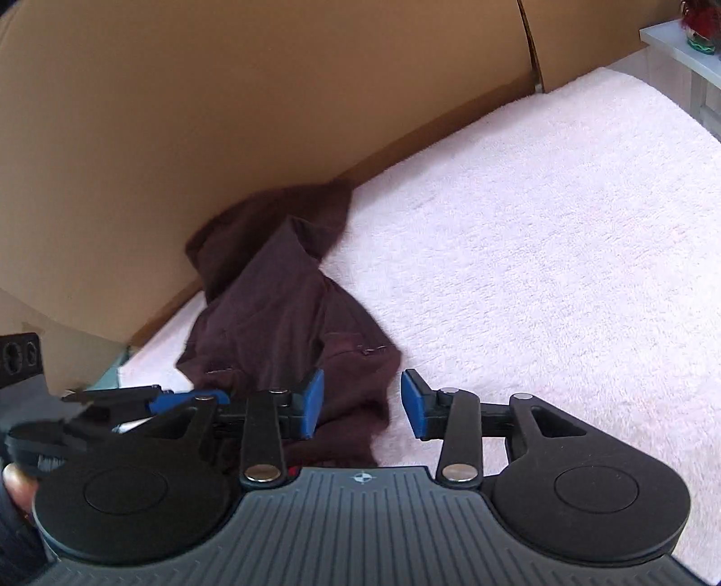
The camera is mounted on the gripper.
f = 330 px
Guess how far the spot at pixel <255, 110> is from the lens. Use inches.
=> About 11.5 inches
How far is the spot at pixel <577, 494> from where the picture was taken in inches?
=> About 1.7 inches
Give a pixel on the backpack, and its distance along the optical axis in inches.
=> I can't spot any backpack.
